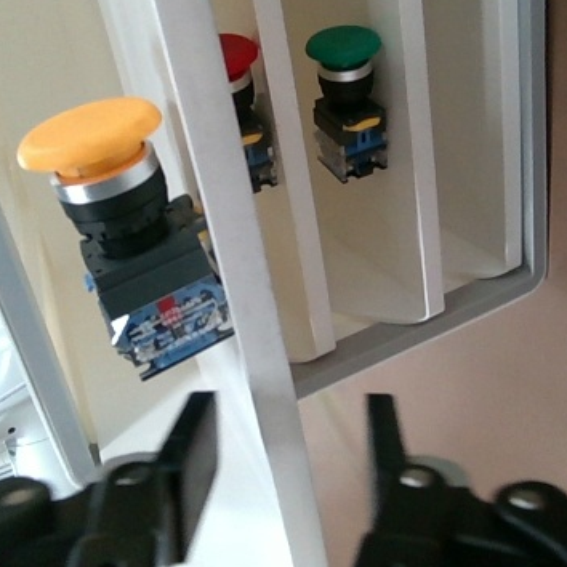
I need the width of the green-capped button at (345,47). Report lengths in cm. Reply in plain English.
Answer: Width-wise, the green-capped button at (345,47) comes in at 3.7 cm.
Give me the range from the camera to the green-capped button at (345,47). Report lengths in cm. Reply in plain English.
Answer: The z-distance from the camera to the green-capped button at (345,47) is 31.2 cm.
